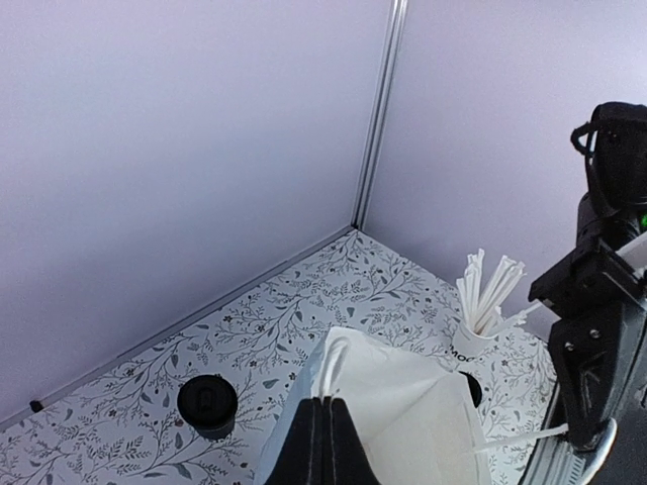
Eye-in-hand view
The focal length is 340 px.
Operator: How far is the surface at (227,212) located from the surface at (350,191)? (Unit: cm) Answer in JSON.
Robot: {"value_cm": 43.1}
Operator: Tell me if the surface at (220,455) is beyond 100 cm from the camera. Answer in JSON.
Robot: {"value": false}
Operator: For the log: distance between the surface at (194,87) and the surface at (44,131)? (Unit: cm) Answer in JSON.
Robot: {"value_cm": 23.8}
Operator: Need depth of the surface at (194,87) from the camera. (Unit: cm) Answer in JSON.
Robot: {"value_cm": 47.9}
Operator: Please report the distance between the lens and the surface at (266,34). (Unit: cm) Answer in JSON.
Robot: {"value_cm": 52.2}
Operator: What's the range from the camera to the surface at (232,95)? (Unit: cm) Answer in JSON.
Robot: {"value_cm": 54.1}
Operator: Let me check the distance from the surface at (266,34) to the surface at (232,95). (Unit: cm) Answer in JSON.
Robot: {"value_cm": 12.5}
